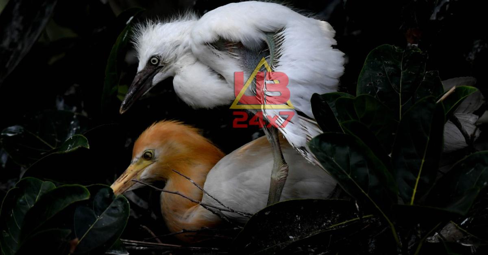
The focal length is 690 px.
Prompt: Find the true width of the bare twig at pixel [193, 200]. Answer in m.
Response: Something like 0.004 m.

Prompt: Tell me the distance from the viewpoint to the dark green leaf at pixel [356, 170]. Answer in m.
Response: It's about 0.850 m away.

Prompt: How far does the dark green leaf at pixel [356, 170] extend at its longest (m)?
Response: About 0.162 m, I think.

Prompt: How far off is the bare twig at pixel [193, 200] from whoever took this picture (m)?
Response: Depth: 1.087 m.

